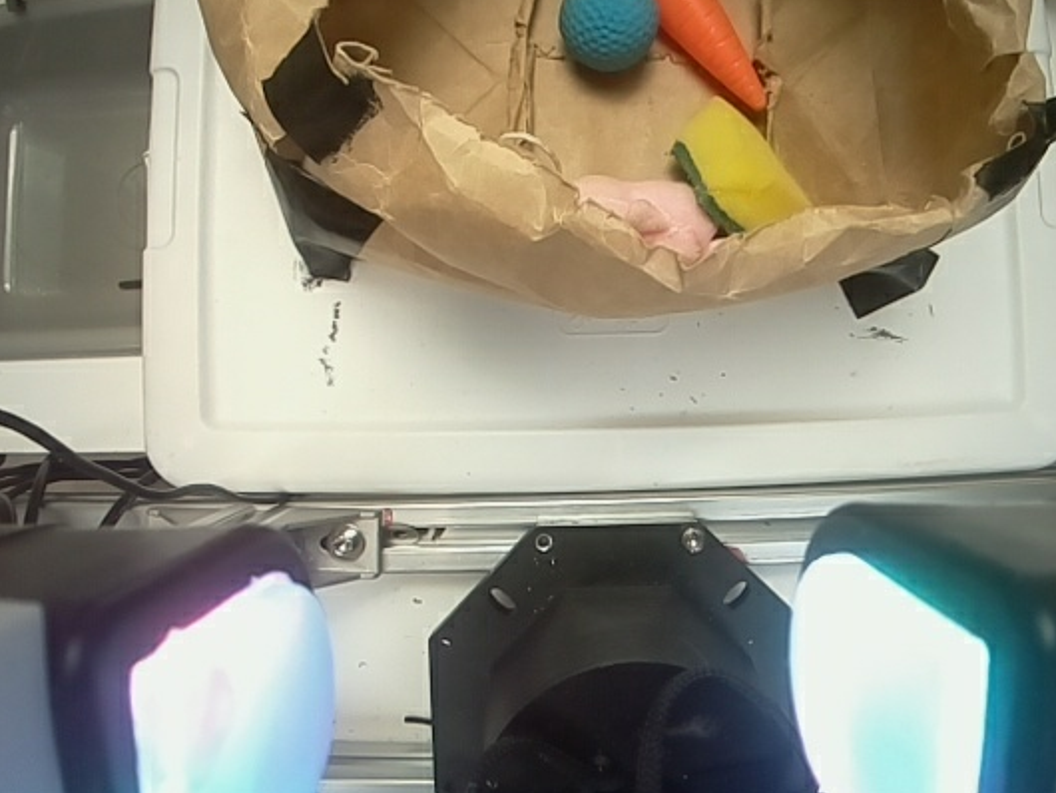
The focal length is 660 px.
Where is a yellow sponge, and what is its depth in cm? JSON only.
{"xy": [744, 172], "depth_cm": 24.7}
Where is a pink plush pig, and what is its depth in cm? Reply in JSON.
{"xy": [650, 210], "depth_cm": 24.7}
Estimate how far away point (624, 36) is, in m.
0.260
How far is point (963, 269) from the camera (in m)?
0.279
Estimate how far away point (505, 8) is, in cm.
28.8
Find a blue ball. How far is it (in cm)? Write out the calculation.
Pixel: (610, 20)
Endpoints: (558, 19), (658, 19)
Span in pixels = 658 - 558 = 100 px
Physical span: about 4.0 cm
Distance = focal length * physical span / span in pixels = 660 * 4.0 / 100 = 26.4 cm
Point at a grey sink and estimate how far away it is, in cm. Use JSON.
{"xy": [28, 186], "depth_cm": 30.0}
